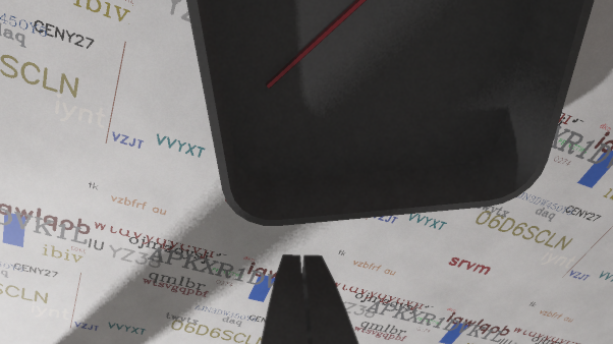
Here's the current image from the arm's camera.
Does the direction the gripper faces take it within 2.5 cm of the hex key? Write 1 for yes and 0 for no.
0
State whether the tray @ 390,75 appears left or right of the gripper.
right
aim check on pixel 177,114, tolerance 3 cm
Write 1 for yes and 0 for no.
0
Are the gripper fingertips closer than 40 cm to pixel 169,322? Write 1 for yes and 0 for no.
1
